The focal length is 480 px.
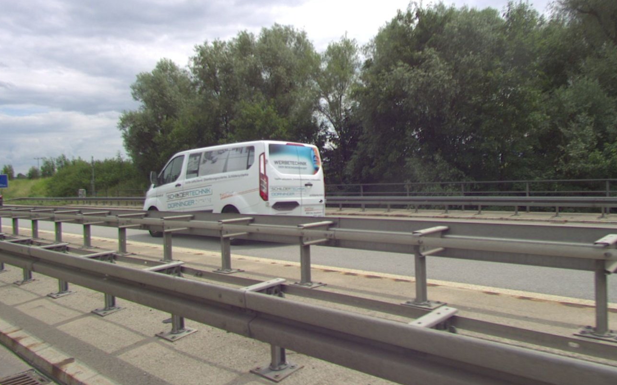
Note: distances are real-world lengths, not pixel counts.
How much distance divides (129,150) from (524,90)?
36292 millimetres

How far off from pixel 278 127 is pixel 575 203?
20.0 meters

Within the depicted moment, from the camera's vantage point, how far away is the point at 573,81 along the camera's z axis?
2951cm

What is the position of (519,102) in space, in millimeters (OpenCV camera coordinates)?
(10487, -4376, 23421)

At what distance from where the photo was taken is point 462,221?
13.1 ft

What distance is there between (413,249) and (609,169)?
72.4 ft

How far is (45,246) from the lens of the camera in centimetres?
924

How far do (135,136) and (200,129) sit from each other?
11626 millimetres

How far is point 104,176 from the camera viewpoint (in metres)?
53.3

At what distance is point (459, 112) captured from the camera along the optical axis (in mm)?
26641

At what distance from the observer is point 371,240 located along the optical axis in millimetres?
4118

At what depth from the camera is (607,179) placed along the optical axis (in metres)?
15.1

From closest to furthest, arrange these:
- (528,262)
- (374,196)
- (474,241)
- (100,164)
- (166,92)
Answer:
(528,262)
(474,241)
(374,196)
(166,92)
(100,164)

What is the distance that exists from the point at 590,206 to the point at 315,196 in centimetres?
1080

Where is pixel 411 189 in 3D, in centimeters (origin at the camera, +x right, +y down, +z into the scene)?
(152, -4, 701)

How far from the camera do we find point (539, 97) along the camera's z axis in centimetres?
2300

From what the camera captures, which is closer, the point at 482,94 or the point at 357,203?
the point at 357,203

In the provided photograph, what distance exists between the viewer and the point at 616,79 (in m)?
26.9

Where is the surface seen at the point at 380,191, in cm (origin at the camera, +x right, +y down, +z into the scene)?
(105, -1, 694)

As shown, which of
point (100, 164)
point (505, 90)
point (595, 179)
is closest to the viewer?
point (595, 179)

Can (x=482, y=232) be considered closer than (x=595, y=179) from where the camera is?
Yes

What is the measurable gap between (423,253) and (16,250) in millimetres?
8090

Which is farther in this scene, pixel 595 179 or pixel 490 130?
pixel 490 130
